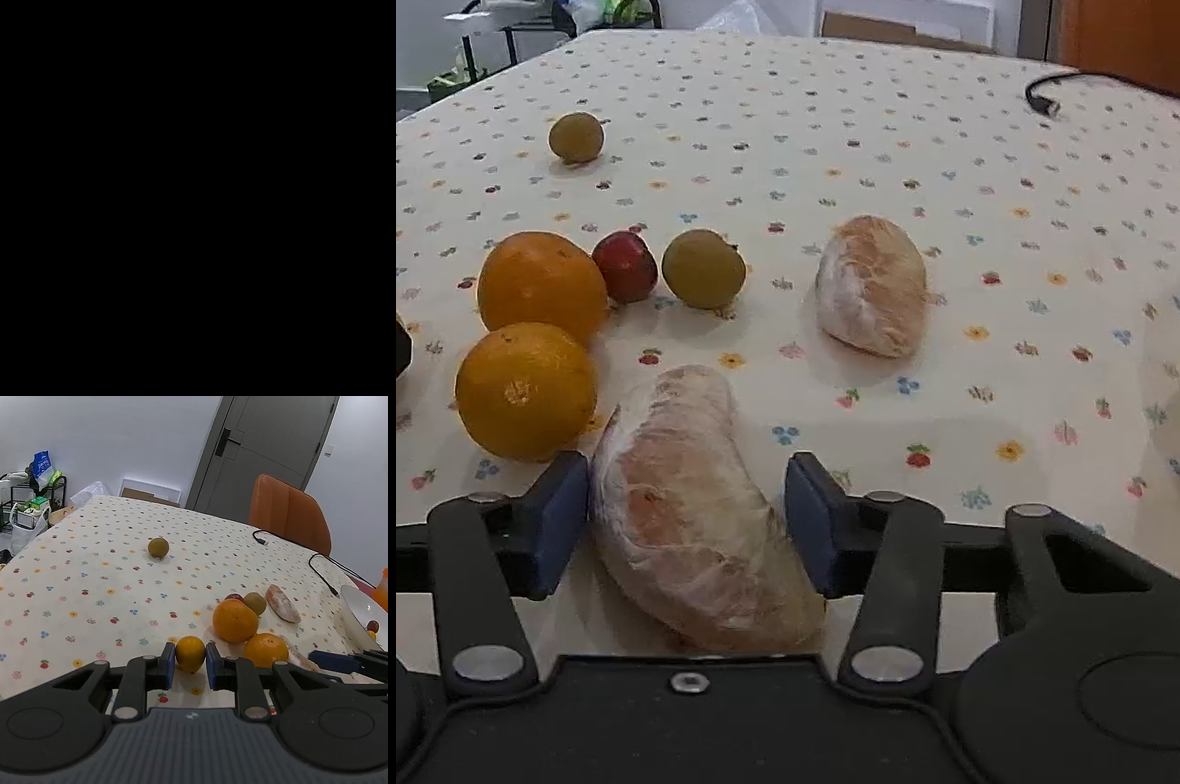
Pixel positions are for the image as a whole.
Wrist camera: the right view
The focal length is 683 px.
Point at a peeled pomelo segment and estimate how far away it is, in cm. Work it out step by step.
Pixel: (698, 506)
Edges: (606, 569), (766, 498)
Apparent span = √((766 - 606)² + (569 - 498)²) = 175 px
True span ≈ 3.2 cm
Distance from the camera = focal length · true span / apparent span = 683 · 3.2 / 175 = 12.5 cm
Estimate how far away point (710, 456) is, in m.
0.13
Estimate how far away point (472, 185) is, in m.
0.33
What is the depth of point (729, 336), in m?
0.22
